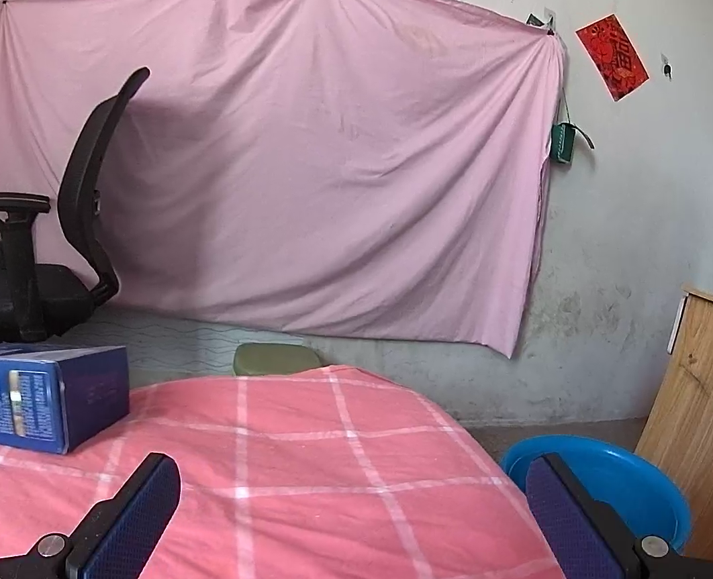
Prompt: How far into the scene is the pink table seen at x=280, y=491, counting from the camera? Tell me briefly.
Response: 26.3 cm, roughly.

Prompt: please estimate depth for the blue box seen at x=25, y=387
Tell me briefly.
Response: 23.0 cm from the camera.

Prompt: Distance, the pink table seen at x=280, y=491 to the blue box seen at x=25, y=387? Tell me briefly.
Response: 21.3 cm or so.

